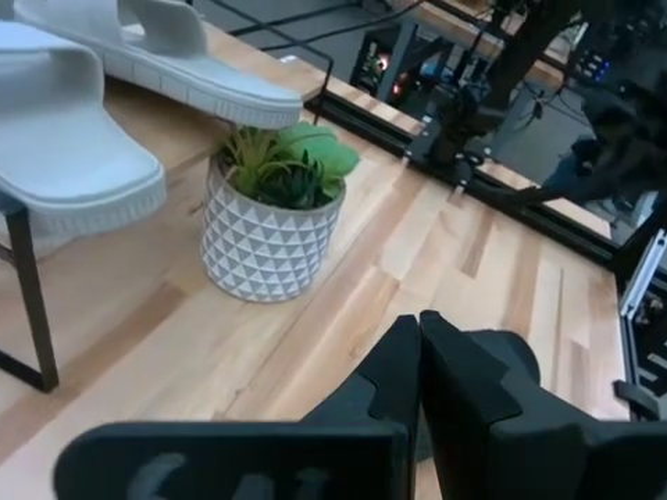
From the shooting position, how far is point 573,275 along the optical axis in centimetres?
69.1

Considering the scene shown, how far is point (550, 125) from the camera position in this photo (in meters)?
3.230

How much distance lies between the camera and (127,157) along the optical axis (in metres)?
0.299

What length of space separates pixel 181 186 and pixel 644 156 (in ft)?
1.665

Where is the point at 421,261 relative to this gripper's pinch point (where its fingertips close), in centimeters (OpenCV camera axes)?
(10.1, -0.4, 49.9)

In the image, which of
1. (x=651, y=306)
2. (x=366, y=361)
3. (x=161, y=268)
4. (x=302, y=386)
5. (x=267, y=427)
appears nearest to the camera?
(x=267, y=427)

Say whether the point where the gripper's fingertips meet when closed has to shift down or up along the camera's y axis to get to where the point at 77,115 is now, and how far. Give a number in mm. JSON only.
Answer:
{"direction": "up", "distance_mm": 113}

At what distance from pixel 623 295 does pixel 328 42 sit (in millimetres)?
3369

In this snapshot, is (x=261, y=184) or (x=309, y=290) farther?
(x=309, y=290)

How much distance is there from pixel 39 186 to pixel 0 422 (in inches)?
7.41

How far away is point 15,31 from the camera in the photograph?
0.319 metres

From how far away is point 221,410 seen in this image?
15.11 inches

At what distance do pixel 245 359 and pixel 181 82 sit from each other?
0.242 m

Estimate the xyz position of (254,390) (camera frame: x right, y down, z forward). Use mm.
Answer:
(-68, 125, 405)

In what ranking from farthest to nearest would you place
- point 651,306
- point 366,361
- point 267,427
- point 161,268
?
1. point 651,306
2. point 161,268
3. point 366,361
4. point 267,427

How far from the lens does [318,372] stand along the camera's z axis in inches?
17.15

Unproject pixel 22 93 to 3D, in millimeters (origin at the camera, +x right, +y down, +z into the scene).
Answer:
(-205, -104, 316)

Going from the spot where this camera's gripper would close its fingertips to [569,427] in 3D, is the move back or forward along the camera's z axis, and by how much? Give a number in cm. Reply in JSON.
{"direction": "back", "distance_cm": 7.1}

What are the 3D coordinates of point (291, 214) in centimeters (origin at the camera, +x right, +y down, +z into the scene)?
(-3.6, -3.1, 40.0)

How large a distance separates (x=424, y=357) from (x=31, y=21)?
0.443m

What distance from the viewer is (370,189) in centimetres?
70.2

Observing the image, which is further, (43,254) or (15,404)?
(43,254)

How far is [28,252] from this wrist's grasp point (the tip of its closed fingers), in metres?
0.251

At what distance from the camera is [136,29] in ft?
1.286

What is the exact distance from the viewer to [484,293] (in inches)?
23.39

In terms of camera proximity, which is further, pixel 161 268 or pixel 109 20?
pixel 161 268
